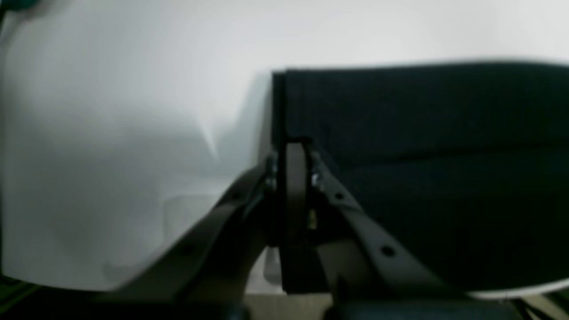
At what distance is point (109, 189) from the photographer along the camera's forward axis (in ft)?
0.656

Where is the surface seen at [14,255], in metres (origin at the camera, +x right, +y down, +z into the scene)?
(-0.256, 0.086, 0.218)

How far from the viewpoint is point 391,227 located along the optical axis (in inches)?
6.61

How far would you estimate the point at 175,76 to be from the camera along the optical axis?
0.186 m

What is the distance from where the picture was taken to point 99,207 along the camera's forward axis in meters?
0.203

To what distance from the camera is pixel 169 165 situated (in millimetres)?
192

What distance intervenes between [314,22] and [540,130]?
18.2 centimetres

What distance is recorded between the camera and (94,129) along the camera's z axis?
0.645 feet

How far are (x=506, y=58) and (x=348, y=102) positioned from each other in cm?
11.3

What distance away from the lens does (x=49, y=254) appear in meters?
0.213

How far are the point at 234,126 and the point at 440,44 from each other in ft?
0.516

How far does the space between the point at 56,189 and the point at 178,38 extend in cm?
16.8

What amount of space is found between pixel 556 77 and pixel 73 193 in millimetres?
385

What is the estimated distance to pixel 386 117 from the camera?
0.169m

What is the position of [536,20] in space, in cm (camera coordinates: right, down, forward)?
(16.9, -9.7, 16.0)

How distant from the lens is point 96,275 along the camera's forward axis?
0.688ft

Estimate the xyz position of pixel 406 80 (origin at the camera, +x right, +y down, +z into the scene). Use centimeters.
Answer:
(8.4, -5.9, 17.3)

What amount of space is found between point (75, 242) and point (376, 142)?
0.265m
